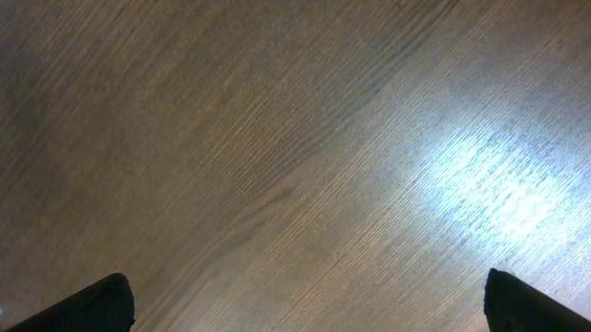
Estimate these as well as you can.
* **point (139, 83) z-depth:** 26.2 cm.
* **point (219, 194) z-depth:** 28.2 cm.
* **point (305, 281) z-depth:** 30.1 cm.
* **point (196, 278) z-depth:** 29.3 cm.
* **point (84, 25) z-depth:** 25.2 cm.
* **point (268, 244) z-depth:** 29.2 cm.
* **point (139, 83) to point (287, 5) straight line:** 12.8 cm.
